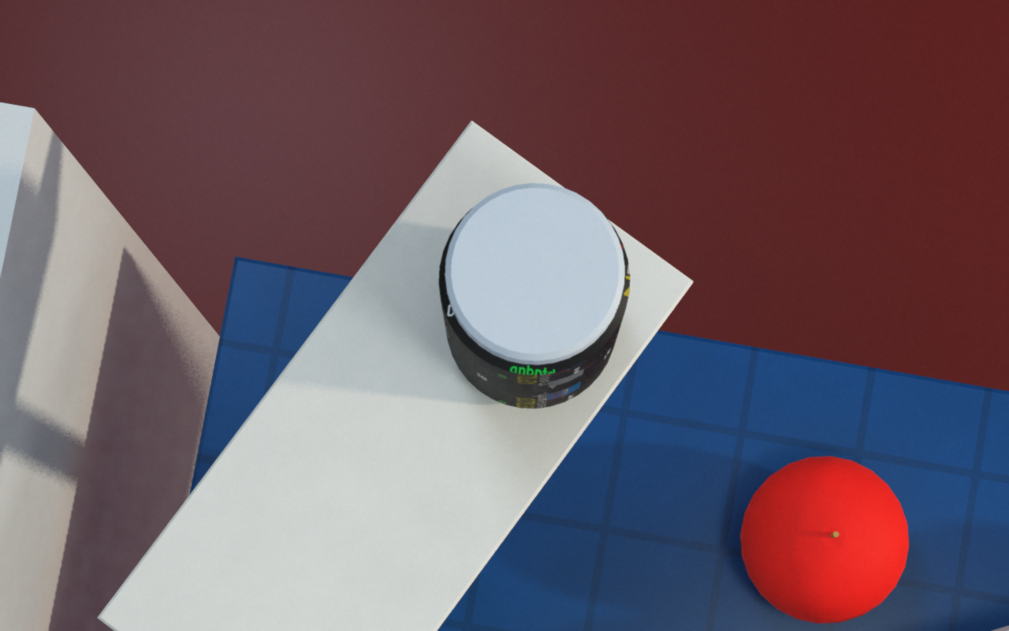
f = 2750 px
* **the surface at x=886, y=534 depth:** 1.2m
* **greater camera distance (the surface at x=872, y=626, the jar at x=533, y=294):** the surface at x=872, y=626
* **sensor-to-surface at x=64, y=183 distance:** 1.1m
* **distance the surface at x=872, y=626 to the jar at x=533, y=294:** 0.4m
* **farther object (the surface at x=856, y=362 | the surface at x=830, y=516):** the surface at x=856, y=362
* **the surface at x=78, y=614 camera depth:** 1.4m
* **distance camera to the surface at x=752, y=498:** 1.2m
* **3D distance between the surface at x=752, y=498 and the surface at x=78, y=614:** 0.4m
